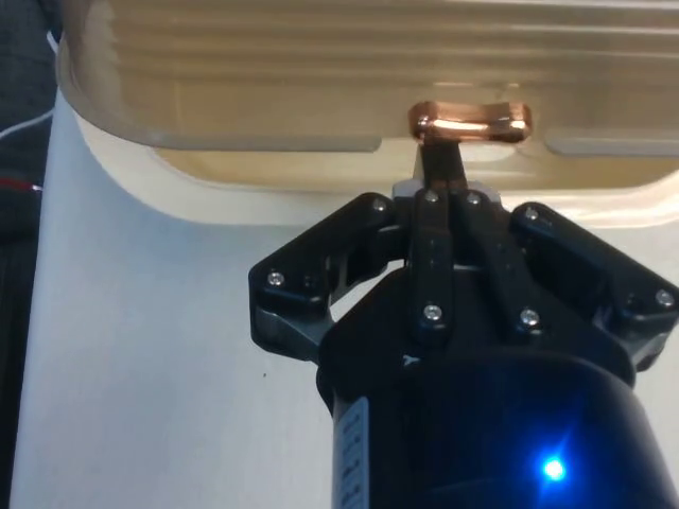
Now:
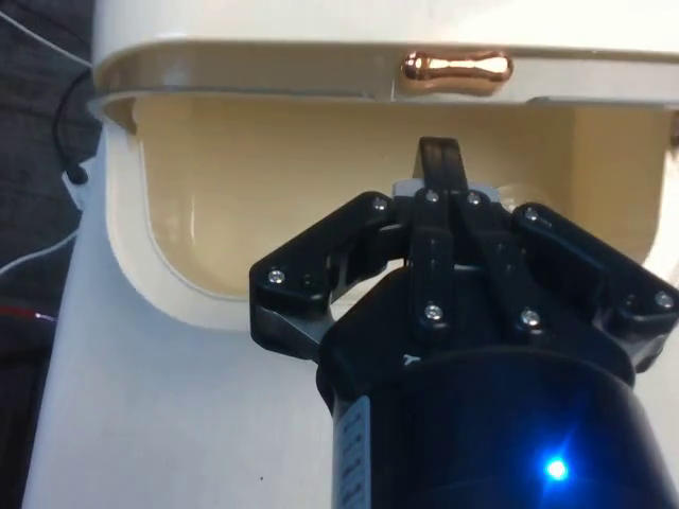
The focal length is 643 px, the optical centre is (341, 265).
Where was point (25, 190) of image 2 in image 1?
[10, 52]
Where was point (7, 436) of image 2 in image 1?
[15, 309]
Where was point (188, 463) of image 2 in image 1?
[191, 361]
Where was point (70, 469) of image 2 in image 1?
[69, 366]
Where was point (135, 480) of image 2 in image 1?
[137, 377]
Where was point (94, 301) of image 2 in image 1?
[81, 192]
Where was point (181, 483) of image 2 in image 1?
[185, 380]
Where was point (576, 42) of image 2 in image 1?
out of view
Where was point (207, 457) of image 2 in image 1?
[210, 355]
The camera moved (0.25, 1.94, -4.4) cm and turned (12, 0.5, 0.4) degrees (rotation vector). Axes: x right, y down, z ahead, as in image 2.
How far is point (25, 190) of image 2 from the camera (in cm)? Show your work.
Same point in image 1: (10, 52)
Lens distortion: small
With the camera's turn undone = (10, 52) rotated by (-12, -0.5, -0.4) degrees = (17, 195)
Disparity in x = 17 - 25 = -8 px, too small to triangulate
Depth by eye ≈ 133.4 cm
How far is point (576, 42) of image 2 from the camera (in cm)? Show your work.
Same point in image 1: out of view, so can't triangulate
Depth by eye ≈ 25.9 cm
